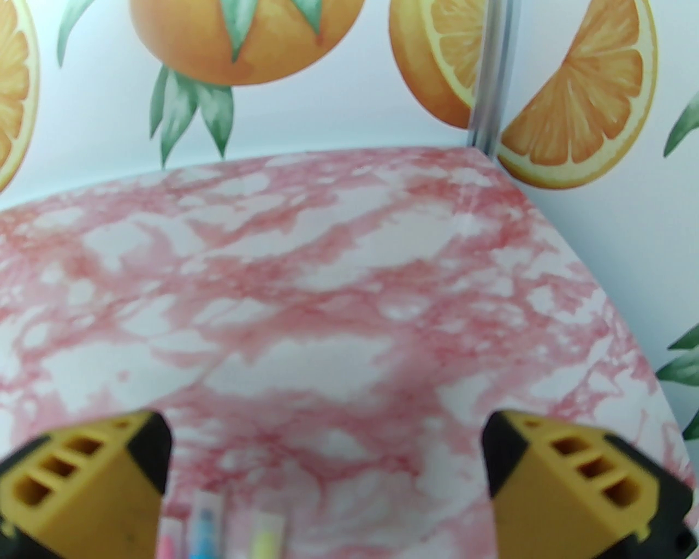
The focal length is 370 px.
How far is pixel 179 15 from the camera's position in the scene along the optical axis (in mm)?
297

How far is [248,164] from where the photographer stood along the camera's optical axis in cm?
38.6

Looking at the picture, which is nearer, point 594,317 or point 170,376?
point 170,376

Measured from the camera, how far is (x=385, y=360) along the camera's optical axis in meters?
0.211

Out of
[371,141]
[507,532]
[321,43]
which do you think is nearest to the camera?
[507,532]

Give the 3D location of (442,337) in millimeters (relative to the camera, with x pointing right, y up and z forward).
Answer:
(74, -47, 222)

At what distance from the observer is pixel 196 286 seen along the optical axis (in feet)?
0.832

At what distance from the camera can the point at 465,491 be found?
0.149 meters

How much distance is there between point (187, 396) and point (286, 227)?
16.2cm

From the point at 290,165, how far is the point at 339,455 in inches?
11.84

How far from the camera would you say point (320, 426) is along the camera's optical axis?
0.181m

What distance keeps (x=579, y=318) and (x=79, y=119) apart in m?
0.566

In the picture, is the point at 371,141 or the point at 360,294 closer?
the point at 360,294

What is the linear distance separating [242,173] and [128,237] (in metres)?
0.139

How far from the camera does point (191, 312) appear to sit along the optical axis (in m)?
0.236

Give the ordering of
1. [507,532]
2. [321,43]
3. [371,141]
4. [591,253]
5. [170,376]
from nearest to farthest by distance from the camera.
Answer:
1. [507,532]
2. [170,376]
3. [591,253]
4. [321,43]
5. [371,141]

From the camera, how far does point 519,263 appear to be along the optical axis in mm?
274

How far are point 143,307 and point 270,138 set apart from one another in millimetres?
270

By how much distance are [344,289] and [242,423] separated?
116 millimetres

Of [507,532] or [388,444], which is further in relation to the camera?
[388,444]

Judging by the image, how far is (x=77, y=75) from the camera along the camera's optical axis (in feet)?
1.003

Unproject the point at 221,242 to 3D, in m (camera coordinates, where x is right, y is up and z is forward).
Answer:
(-0.085, 0.018, 0.289)

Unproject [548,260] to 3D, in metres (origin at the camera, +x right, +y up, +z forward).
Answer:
(0.196, 0.004, 0.278)
